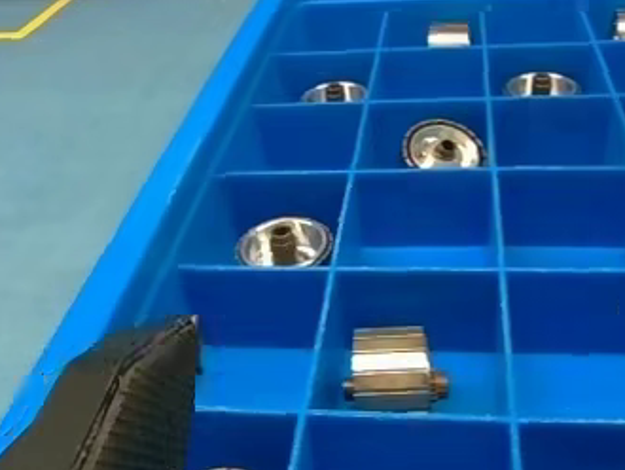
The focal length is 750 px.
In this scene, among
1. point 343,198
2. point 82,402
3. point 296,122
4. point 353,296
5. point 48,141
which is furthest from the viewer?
point 48,141

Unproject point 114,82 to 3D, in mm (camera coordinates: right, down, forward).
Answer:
(-120, -93, 456)

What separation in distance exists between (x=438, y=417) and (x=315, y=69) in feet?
0.722

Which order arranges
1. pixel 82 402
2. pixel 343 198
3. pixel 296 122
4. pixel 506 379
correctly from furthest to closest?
pixel 296 122 → pixel 343 198 → pixel 506 379 → pixel 82 402

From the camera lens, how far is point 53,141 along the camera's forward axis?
40.3 cm

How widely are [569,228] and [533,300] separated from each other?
0.191ft

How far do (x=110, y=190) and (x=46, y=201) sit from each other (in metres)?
0.030

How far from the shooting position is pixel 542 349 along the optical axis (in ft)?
0.752

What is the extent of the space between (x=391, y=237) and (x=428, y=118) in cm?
6.0

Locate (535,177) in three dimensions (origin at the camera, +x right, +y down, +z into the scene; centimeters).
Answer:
(7.8, -2.0, 25.7)

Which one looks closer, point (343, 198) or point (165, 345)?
point (165, 345)

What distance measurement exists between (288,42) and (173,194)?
0.549ft

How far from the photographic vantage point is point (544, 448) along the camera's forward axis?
7.01 inches

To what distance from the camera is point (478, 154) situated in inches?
11.43

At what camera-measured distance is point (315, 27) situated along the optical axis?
39.9cm

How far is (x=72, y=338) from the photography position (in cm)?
18.9

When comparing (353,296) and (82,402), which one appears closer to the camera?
(82,402)

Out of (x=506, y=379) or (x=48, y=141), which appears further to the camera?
(x=48, y=141)

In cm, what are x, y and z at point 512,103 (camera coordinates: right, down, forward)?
(8.1, -5.4, 29.8)

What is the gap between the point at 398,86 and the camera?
35.4 centimetres

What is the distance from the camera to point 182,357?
9.7 cm

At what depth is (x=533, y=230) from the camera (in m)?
0.268

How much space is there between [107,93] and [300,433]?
0.316 metres
